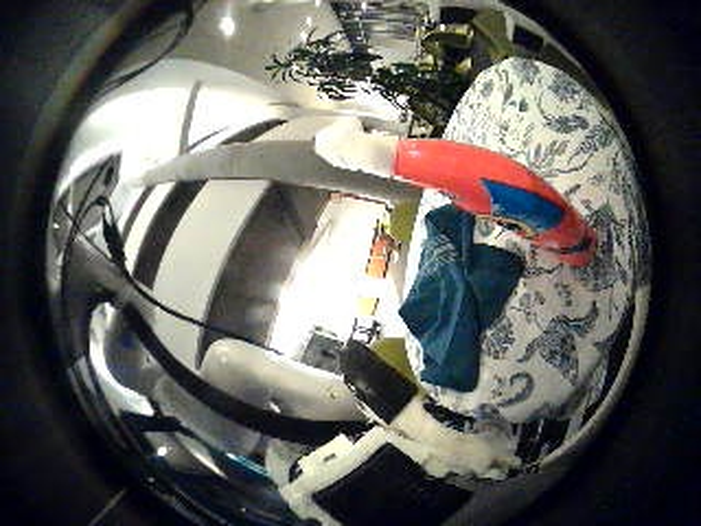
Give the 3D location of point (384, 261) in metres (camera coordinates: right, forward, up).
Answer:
(1.274, 5.953, -0.047)

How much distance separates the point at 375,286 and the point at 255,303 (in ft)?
13.536

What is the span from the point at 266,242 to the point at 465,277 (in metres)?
2.407

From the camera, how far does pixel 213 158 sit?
5.937 feet

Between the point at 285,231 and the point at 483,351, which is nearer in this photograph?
the point at 483,351

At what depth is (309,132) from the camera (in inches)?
107.18

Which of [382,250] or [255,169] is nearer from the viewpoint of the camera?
[255,169]

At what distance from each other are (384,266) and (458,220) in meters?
5.679

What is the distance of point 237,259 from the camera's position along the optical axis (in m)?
1.716

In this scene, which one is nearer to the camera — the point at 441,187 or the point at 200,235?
the point at 441,187

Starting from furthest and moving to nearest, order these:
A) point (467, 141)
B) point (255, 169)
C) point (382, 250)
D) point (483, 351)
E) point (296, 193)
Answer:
point (382, 250), point (296, 193), point (255, 169), point (467, 141), point (483, 351)

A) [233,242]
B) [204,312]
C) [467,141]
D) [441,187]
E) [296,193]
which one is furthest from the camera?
[296,193]

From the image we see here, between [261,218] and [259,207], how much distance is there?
154mm

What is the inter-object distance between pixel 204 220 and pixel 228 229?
0.527 metres

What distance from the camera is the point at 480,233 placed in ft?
0.956

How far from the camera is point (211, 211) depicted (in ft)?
5.762

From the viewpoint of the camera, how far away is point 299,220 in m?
2.834

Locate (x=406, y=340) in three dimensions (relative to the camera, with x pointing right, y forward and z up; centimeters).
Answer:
(21.0, 55.9, -29.6)

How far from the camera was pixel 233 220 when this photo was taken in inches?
66.79

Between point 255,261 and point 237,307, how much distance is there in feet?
2.146

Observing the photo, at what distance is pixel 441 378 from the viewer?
0.251m

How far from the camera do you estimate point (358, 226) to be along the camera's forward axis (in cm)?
621.6

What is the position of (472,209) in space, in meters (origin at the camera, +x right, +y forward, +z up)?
(0.095, 0.107, 0.040)
